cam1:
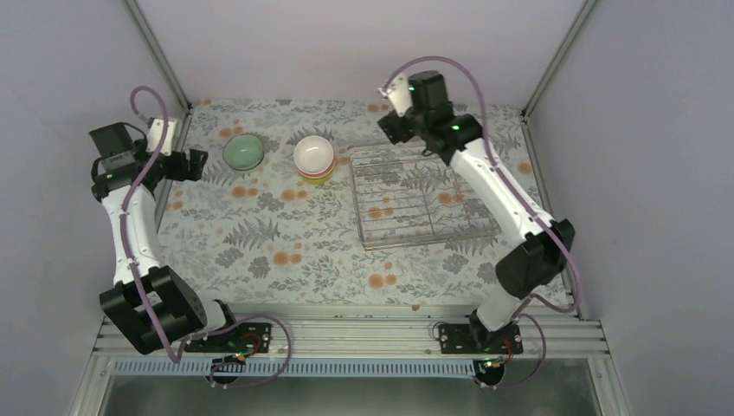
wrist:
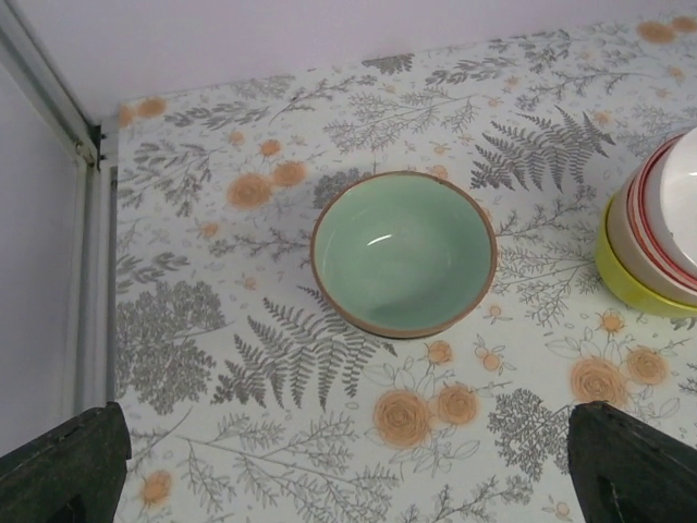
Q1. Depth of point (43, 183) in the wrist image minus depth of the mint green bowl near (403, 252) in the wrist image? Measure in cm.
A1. 8.5 centimeters.

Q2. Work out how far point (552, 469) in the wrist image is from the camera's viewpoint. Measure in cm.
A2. 32.0 centimeters.

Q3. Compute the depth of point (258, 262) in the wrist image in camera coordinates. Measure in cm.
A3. 39.7 centimeters.

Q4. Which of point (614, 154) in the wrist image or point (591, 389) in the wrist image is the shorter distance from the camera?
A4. Point (591, 389) in the wrist image.

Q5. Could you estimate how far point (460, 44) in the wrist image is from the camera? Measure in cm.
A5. 53.3 centimeters.

